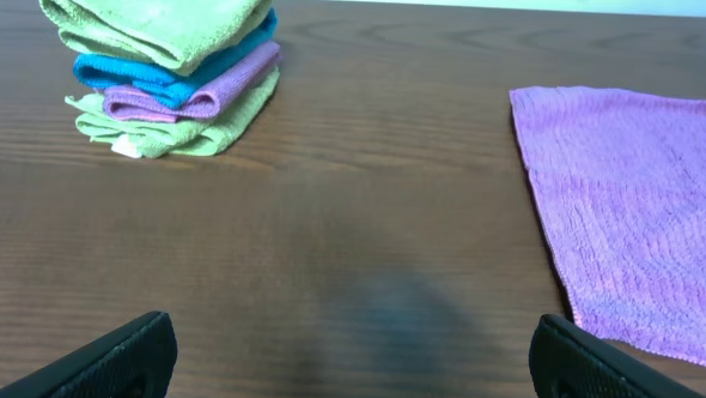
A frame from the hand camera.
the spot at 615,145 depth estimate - 0.361 meters
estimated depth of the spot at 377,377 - 0.210 meters
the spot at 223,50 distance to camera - 0.306 meters
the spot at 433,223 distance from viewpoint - 0.285 meters
